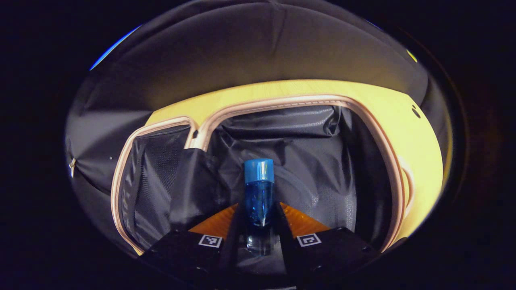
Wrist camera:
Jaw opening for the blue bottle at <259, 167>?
roughly 3.2 cm
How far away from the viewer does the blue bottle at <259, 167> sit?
Estimated at 14.6 cm.
